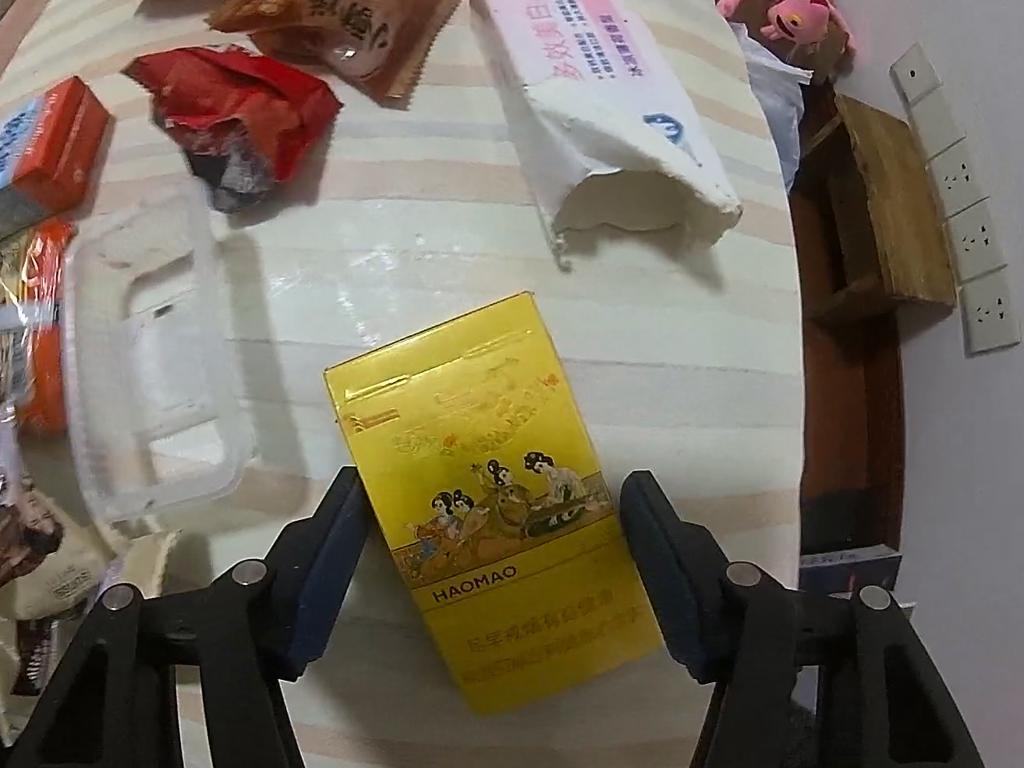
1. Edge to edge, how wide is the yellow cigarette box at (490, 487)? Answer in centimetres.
5.3 centimetres
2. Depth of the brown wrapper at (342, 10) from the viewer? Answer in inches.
4.8 inches
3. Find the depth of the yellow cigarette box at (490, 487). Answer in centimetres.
10.6 centimetres
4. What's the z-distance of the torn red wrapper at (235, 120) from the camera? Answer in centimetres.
10.8 centimetres
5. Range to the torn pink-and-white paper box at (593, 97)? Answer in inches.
4.2 inches
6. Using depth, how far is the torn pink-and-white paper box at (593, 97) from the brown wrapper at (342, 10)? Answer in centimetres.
8.9 centimetres
